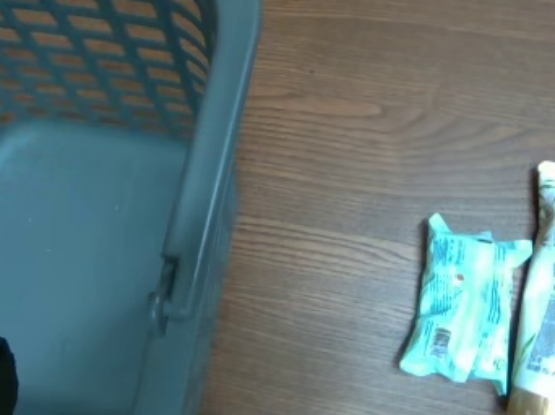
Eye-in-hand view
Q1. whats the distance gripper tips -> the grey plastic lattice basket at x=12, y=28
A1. 30.9 cm

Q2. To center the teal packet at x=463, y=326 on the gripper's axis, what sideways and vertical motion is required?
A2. right: 13.5 cm and down: 20.4 cm

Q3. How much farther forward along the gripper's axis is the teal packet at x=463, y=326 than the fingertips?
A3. 24.1 cm

